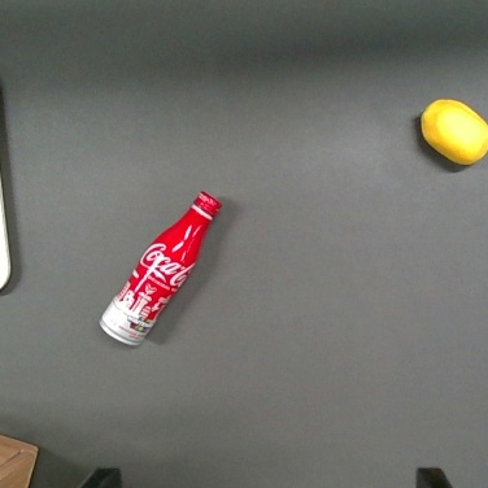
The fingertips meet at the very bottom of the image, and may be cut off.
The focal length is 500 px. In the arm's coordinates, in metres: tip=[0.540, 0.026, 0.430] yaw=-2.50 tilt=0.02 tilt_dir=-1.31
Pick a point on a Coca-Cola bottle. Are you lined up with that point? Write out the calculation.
Coca-Cola bottle: at (160, 268)
Going straight down, the gripper lands at: (286, 310)
Gap right in the image ≈ -0.137 m
Gap up in the image ≈ 0.055 m
Image right, in the arm's axes = (cos(yaw), sin(yaw)) = (cos(-2.50), sin(-2.50)) = (-0.801, -0.598)
Image up, in the arm's axes = (-sin(yaw), cos(yaw)) = (0.598, -0.801)
Move = gap right × image right + gap up × image up = -0.137 × (-0.801, -0.598) + 0.055 × (0.598, -0.801) = (0.143, 0.038) m
Goal = tip + move = (0.540, 0.026) + (0.143, 0.038) = (0.683, 0.064) m
Length of the move = √(0.143² + 0.038²) = 0.148 m
Lined up (within 0.02 m)? 0.148 ≥ 0.02, so no
